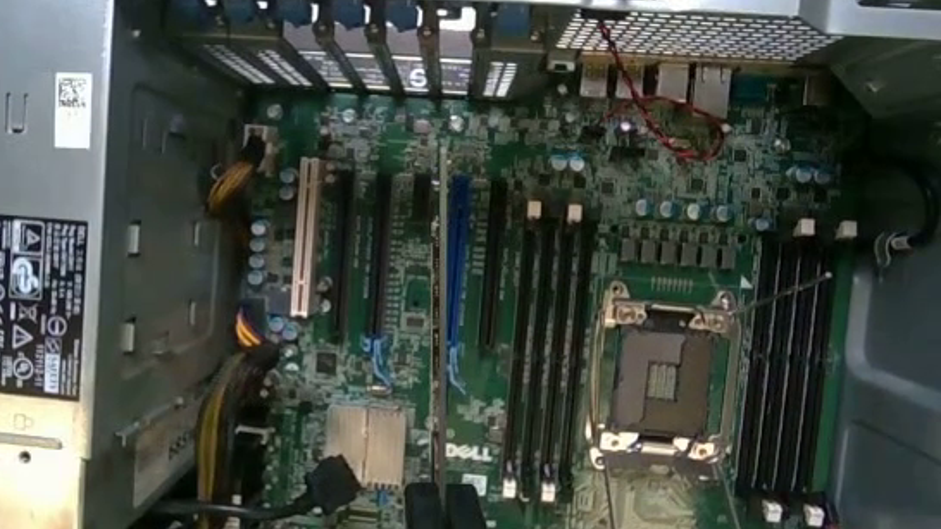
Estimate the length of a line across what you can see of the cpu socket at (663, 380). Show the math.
Real size: about 8.3 cm
Opposite edges: (659, 458), (667, 304)
Apparent size = sqrt((667 - 659)^2 + (458 - 304)^2) = 154 px
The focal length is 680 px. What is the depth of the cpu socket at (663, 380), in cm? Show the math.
Distance from the camera = focal length * real size / apparent size = 680 * 8.3 / 154 = 36.6 cm
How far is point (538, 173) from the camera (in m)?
0.367
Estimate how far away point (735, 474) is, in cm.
36.3
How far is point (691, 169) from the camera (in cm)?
35.9
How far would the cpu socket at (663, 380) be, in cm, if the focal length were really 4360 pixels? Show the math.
Distance from the camera = focal length * real size / apparent size = 4360 * 8.3 / 154 = 235.0 cm
